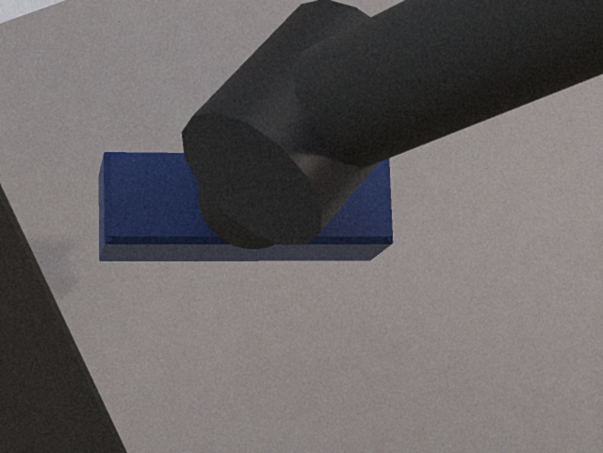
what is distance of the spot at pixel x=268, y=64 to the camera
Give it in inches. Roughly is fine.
21

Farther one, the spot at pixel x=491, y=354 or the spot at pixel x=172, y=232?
spot at pixel x=491, y=354

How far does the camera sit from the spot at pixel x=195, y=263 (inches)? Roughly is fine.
35

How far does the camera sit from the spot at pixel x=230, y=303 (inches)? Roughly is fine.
36

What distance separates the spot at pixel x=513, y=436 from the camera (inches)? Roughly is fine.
43

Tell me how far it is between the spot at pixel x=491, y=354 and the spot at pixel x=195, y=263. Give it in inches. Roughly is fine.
10

